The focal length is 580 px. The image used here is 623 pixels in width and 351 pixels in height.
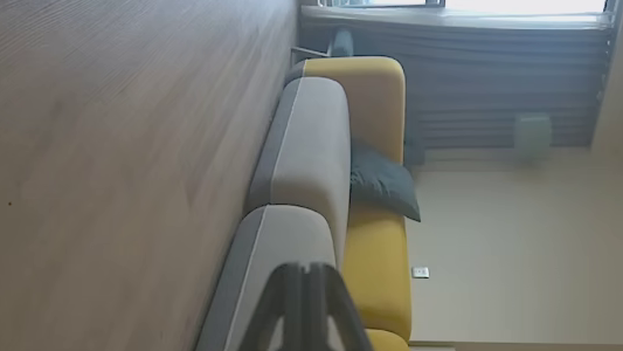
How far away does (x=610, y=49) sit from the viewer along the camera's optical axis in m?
3.725

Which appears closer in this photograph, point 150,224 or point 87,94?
point 87,94

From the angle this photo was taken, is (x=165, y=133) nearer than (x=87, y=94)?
No

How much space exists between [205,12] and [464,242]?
213.0 centimetres

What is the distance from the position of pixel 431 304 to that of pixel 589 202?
144.8cm

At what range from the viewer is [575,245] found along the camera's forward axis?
3230 millimetres

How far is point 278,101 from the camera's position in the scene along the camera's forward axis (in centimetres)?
288.5

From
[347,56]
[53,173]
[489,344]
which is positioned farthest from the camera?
[347,56]

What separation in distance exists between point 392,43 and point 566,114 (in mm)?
1315

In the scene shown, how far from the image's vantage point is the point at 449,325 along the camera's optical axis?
2741mm

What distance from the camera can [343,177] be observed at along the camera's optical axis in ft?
8.012

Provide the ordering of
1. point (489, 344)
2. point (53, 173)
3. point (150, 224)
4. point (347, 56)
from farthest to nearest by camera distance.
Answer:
point (347, 56) → point (489, 344) → point (150, 224) → point (53, 173)

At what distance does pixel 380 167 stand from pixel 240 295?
1676 millimetres

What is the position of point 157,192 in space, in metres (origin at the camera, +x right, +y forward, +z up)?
(-0.362, 1.340, -0.041)

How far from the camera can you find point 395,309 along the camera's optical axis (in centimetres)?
237.6

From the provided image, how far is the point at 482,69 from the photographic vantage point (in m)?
3.914

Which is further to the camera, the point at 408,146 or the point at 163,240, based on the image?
the point at 408,146

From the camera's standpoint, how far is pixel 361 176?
2964 mm

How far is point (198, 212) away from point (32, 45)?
2.726 ft

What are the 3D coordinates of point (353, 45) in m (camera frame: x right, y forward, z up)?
(0.278, 3.917, 0.877)

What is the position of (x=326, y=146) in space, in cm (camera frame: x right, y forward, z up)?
(5.9, 241.2, 11.8)

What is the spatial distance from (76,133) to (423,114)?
337.7 cm

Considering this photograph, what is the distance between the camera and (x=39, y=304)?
2.809 feet
